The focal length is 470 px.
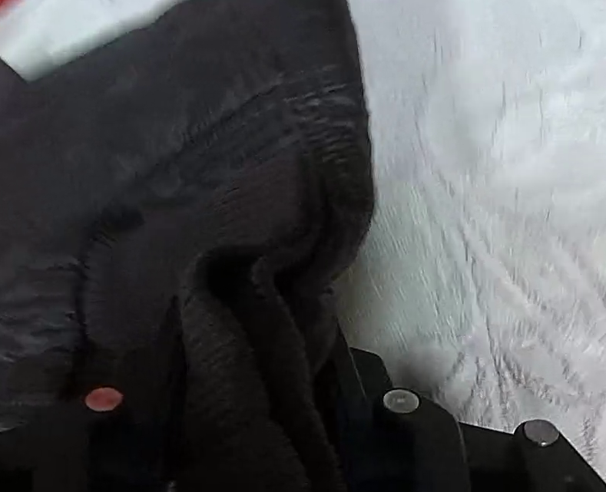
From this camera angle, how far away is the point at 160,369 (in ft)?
0.292

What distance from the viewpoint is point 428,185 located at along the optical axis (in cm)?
15.7

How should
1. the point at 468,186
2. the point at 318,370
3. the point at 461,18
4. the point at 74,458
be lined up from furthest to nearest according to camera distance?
1. the point at 461,18
2. the point at 468,186
3. the point at 318,370
4. the point at 74,458

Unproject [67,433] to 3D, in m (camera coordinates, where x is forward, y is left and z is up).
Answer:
(0.068, 0.038, -0.033)

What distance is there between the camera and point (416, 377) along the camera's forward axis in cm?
13.4

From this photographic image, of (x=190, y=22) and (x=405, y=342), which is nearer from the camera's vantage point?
(x=405, y=342)

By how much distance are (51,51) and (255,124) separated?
10.39 inches

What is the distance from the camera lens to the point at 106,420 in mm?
74

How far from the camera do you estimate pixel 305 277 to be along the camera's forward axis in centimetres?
11.8

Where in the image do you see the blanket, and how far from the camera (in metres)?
(584, 108), 0.145 metres

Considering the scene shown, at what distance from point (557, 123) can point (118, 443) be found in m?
0.162

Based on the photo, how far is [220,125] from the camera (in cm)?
15.2

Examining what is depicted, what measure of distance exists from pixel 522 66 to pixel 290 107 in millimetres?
96

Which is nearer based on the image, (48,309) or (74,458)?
(74,458)

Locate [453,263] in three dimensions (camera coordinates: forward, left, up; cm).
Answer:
(14.5, -4.8, -0.6)

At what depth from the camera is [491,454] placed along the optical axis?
74 millimetres

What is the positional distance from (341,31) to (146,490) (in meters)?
0.149

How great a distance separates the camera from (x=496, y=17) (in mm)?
175
